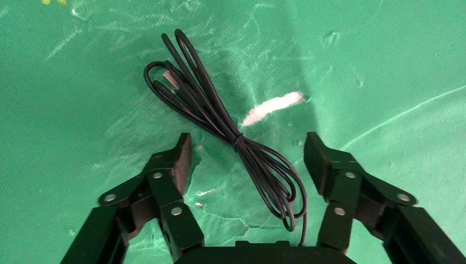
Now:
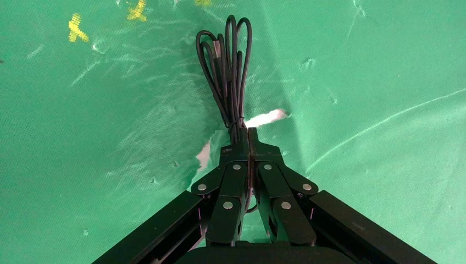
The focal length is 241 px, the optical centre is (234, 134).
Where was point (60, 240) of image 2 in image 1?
[42, 241]
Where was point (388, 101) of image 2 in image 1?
[421, 84]
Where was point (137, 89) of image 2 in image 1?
[128, 65]
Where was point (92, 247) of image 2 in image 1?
hidden
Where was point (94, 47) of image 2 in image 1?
[73, 12]
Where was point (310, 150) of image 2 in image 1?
[330, 140]
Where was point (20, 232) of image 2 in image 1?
out of view
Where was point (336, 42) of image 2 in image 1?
[365, 12]
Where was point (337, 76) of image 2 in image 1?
[365, 53]
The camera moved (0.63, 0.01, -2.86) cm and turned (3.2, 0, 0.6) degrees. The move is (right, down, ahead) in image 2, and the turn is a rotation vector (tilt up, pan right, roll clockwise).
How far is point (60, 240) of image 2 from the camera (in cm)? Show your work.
Same point in image 1: (42, 241)
Lens distortion: small
With the camera's turn undone = (42, 241) rotated by (-3.2, 0, -0.6) degrees = (38, 260)
Parallax in x = 38 - 60 = -22 px
Pixels from centre = 38 - 234 = -196 px
Depth = (focal length * move right - pixels from centre * move ahead) / parallax = (241 * 0.63 - (-196) * (-2.86)) / (-22) = (151.83 - 560.56) / (-22) = -408.73 / (-22) = 18.6 cm
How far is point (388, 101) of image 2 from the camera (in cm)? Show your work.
Same point in image 1: (421, 84)
Lens distortion: small
With the camera's turn undone = (421, 84) rotated by (-3.2, 0, -0.6) degrees = (419, 96)
Parallax in x = 419 - 388 = 31 px
Pixels from centre = 419 - 234 = 185 px
Depth = (focal length * move right - pixels from centre * move ahead) / parallax = (241 * 0.63 - 185 * (-2.86)) / 31 = (151.83 - (-529.1)) / 31 = 680.93 / 31 = 22.0 cm
